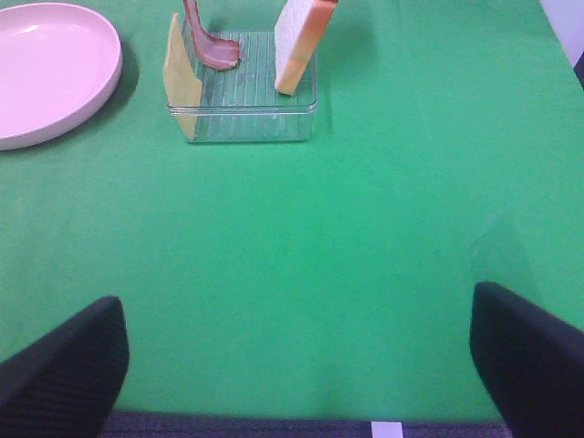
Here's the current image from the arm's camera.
Left or right of the gripper: the bacon strip at (217, 54)?
a. right
b. left
-> b
depth from camera for the bacon strip at (217, 54)
a. 32 inches
b. 20 inches
-> b
Should the gripper go up or down in the onboard camera view so it's aimed squarely at the bacon strip at (217, 54)?
a. down
b. up
-> b
